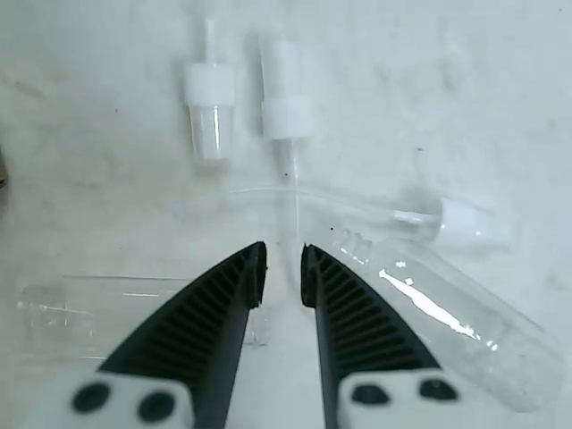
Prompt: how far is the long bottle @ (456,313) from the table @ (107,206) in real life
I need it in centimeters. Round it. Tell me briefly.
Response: Straight-line distance, the table @ (107,206) to the long bottle @ (456,313): 18 centimetres.

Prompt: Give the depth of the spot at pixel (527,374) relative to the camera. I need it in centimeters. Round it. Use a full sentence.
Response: The spot at pixel (527,374) is at a depth of 21 centimetres.

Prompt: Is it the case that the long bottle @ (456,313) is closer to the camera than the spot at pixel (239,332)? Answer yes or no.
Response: no

